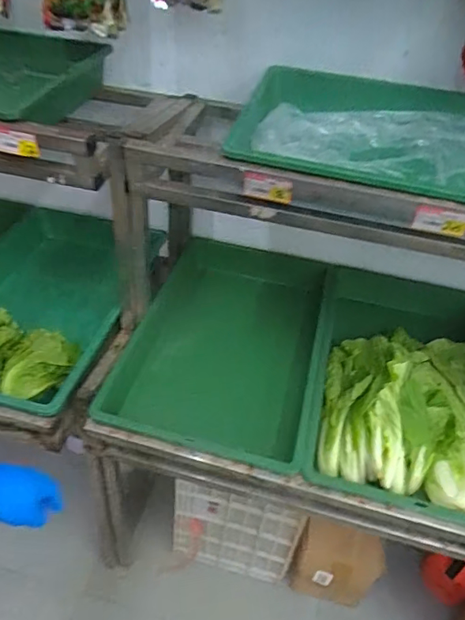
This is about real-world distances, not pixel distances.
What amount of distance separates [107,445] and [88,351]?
219 mm

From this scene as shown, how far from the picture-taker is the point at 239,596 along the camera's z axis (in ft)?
4.046

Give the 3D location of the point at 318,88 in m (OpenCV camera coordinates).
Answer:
(0.192, -0.498, 1.030)

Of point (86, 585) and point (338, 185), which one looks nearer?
point (338, 185)

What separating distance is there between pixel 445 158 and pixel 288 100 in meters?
0.366

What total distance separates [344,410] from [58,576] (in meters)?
0.984

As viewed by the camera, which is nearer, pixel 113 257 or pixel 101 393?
pixel 101 393

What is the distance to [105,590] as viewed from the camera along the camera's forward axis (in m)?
1.251

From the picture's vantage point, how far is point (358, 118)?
0.952 m

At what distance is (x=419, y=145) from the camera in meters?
0.929

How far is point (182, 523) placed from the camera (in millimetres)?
1191

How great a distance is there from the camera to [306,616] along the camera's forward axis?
1.203 m

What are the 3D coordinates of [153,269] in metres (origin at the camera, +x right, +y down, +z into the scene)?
(-0.221, -0.113, 1.278)

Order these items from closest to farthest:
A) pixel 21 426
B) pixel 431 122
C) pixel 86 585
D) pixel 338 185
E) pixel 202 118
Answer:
pixel 338 185, pixel 21 426, pixel 431 122, pixel 202 118, pixel 86 585

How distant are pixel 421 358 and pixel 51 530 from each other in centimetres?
112.9

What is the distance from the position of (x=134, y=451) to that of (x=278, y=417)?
33.2 cm

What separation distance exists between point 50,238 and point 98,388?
663mm

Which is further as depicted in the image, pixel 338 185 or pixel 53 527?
pixel 53 527

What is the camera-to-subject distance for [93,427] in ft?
2.561

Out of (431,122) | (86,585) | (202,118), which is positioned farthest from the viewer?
(86,585)

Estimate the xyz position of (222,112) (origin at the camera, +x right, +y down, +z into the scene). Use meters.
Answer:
(-0.025, -0.494, 1.151)

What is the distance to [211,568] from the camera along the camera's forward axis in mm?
1279

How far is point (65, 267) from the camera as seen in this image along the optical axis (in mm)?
1293
